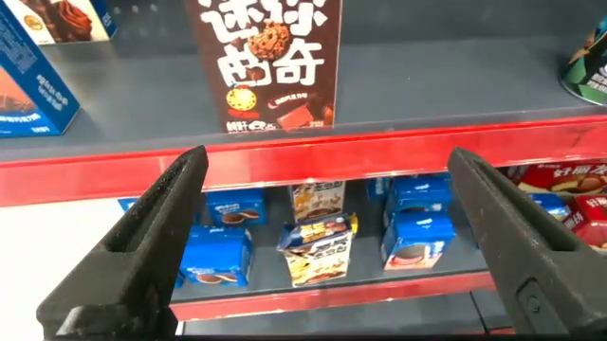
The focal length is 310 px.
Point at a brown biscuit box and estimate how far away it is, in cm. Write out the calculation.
Position in the image: (270, 62)
Opposite edges: (204, 66), (337, 66)
Span in pixels = 337 - 204 = 133 px
Real span ≈ 9.0 cm
Distance = focal length · real span / span in pixels = 310 · 9.0 / 133 = 21.0 cm
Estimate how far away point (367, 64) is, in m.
0.313
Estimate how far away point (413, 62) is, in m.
0.316
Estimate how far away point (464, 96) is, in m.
0.283
